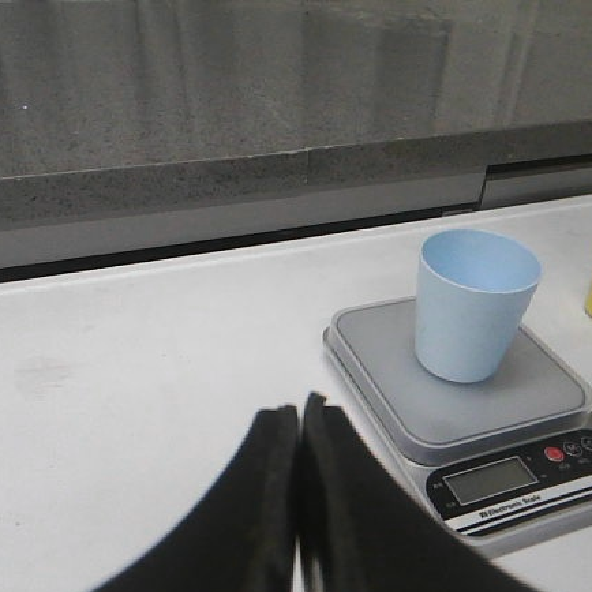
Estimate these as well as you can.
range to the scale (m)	0.416
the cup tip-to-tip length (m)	0.101
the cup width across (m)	0.064
